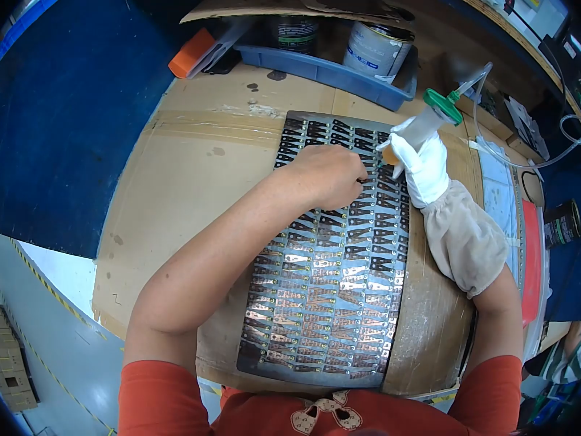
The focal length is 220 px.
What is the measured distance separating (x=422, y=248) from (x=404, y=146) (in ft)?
0.457

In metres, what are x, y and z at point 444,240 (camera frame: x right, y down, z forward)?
(0.199, 0.031, 0.238)

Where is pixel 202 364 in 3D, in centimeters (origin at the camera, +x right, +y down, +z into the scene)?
(-13.0, 21.7, 25.8)

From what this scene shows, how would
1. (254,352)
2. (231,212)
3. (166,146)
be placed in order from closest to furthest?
(231,212)
(254,352)
(166,146)

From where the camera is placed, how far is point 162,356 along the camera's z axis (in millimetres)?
143

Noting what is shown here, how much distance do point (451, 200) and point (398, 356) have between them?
0.211 meters

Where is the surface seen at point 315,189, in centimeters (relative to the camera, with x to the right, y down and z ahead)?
(2.2, -2.4, 19.0)

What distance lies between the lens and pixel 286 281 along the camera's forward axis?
0.890 ft

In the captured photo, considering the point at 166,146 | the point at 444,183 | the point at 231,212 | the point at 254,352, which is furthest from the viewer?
the point at 166,146

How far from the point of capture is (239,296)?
0.290 m

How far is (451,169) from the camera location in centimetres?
28.8

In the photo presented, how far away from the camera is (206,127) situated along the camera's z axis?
1.156ft

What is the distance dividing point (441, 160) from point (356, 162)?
113mm

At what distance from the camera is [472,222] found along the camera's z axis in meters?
0.216

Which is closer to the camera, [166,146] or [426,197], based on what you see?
[426,197]

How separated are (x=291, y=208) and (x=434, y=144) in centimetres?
18.7

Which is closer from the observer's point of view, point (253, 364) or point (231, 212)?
point (231, 212)

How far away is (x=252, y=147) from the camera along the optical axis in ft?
1.112

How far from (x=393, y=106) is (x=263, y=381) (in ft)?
1.715

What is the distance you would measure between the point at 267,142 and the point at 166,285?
0.261 m

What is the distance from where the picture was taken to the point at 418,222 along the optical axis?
0.898 ft

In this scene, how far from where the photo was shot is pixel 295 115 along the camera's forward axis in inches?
13.30
